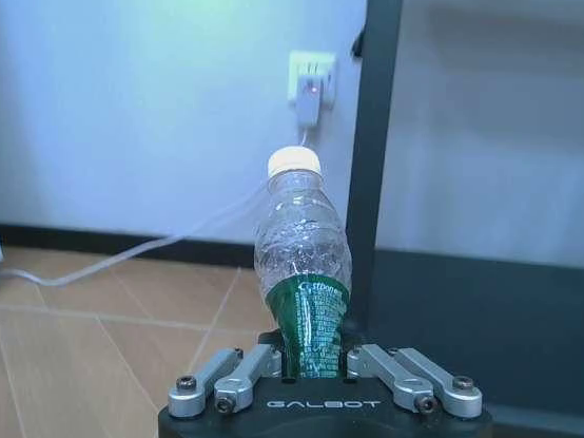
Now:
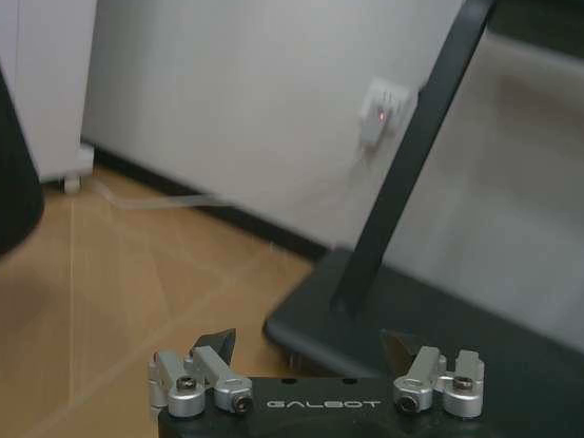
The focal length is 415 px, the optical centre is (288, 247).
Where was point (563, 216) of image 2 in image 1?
[495, 52]
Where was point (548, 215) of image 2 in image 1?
[480, 55]
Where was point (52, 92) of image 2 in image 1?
out of view
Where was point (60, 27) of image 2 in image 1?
out of view
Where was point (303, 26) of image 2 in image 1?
out of view
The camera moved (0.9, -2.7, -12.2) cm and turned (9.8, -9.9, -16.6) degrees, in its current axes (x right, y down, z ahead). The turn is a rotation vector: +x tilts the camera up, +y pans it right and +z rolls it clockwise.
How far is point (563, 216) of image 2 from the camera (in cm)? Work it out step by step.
Match in image 1: (495, 52)
Lens distortion: small
Corrected for the turn = (495, 52) rotated by (-9.8, 9.9, 16.6) degrees = (621, 195)
Disparity in x = 621 − 563 = 58 px
Pixels from centre = 621 − 288 = 333 px
Depth = (focal length × move right − pixels from centre × move ahead) ÷ disparity = (415 × 0.9 − 333 × (-12.2)) ÷ 58 = (373.5 − (-4062.6)) ÷ 58 = 4436.1 ÷ 58 = 76.5 cm
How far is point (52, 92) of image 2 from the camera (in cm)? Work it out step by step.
Match in image 1: out of view, so can't triangulate
Estimated depth ≈ 78.9 cm
